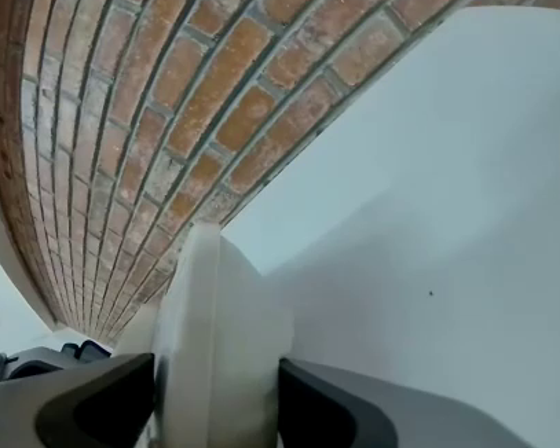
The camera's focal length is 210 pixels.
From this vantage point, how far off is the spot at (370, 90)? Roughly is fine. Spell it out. twenty-seven centimetres
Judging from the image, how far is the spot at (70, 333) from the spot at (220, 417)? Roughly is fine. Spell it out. two hundred eighty-seven centimetres
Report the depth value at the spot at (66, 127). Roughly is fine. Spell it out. twenty-six centimetres
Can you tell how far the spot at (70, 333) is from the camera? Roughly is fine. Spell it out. one hundred thirty-five centimetres
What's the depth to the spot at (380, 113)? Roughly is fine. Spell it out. twenty-three centimetres
